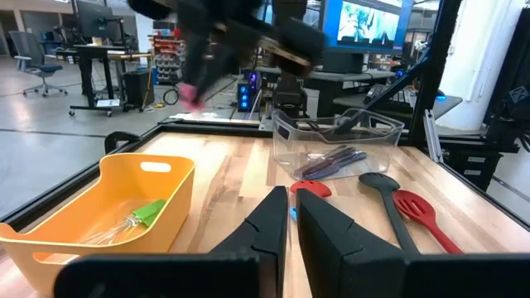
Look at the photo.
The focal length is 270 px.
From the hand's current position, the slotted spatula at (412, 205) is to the right.
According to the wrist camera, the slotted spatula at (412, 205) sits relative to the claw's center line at 18.0 cm down.
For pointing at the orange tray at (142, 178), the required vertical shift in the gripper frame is down.
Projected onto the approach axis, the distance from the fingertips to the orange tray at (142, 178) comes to 28.9 cm.
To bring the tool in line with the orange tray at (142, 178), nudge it left.
